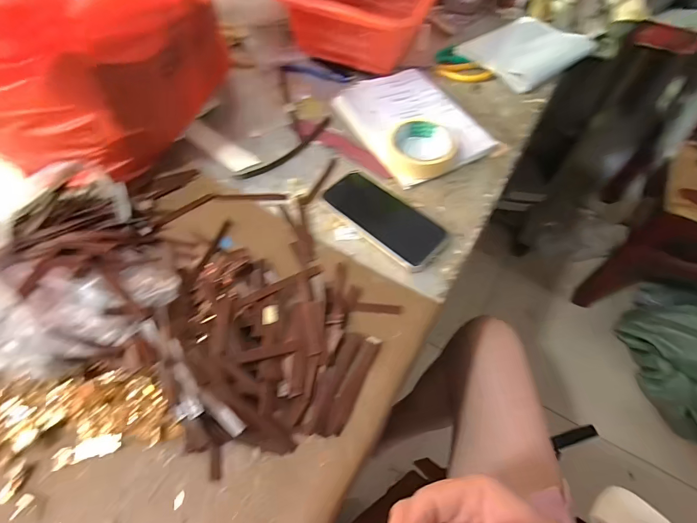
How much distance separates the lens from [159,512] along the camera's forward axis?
0.296m

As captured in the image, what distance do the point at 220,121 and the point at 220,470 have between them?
46.5cm

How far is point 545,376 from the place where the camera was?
43.25 inches

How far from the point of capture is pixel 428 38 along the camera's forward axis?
709 millimetres

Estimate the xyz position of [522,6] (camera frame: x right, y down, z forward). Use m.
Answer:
(0.354, -0.519, 0.757)

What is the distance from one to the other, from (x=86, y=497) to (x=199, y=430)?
100 millimetres

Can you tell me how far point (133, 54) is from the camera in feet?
1.296

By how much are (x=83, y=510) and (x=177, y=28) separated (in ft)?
1.555

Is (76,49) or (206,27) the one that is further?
(206,27)

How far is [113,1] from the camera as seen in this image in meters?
0.358

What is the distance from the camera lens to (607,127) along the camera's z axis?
3.760 feet

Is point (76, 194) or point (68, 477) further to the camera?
point (76, 194)

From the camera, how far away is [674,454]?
3.325 ft

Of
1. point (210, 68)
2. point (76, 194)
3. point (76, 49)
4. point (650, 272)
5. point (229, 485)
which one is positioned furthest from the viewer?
point (650, 272)

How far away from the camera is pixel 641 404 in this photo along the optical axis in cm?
106.1

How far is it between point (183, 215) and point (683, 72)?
1.176 meters

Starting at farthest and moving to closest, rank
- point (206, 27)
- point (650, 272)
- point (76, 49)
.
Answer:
1. point (650, 272)
2. point (206, 27)
3. point (76, 49)

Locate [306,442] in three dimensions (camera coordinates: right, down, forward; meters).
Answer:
(-0.037, 0.157, 0.322)

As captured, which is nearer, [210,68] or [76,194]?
[76,194]

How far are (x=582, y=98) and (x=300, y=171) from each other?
1042mm

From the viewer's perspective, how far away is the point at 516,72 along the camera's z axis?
2.042 ft

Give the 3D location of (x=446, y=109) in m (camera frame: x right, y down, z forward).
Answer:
(0.148, -0.230, 0.563)

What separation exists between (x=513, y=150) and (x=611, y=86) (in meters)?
0.765
